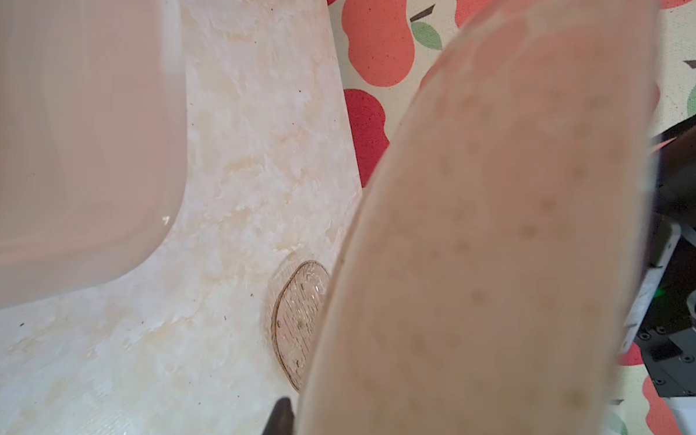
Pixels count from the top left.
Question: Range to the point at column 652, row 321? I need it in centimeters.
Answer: Approx. 25.1 cm

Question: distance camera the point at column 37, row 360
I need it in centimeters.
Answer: Approx. 25.7 cm

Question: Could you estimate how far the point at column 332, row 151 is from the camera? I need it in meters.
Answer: Approx. 0.640 m

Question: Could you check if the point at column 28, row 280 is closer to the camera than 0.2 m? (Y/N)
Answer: Y

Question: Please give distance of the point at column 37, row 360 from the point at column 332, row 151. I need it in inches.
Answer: Approx. 18.3 in

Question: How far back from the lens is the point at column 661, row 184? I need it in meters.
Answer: Approx. 0.222 m

